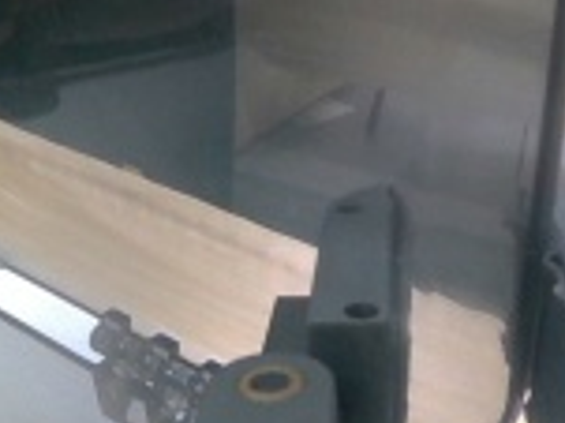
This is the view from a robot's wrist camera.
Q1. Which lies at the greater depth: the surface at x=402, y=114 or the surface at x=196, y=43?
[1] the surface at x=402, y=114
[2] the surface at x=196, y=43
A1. [2]

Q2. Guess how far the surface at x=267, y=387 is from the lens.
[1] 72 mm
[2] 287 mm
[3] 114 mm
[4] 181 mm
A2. [1]

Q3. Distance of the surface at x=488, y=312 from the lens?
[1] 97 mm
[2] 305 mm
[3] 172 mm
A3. [1]

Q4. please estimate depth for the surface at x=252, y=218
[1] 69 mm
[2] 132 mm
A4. [2]

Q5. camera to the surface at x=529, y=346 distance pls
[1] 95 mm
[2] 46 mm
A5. [1]

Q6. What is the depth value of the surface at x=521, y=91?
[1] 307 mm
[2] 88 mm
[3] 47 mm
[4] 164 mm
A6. [2]

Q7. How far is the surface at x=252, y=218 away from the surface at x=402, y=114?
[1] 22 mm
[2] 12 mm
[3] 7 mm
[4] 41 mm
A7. [4]

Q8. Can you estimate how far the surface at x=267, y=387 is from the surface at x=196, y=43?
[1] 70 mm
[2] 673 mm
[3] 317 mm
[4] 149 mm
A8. [1]

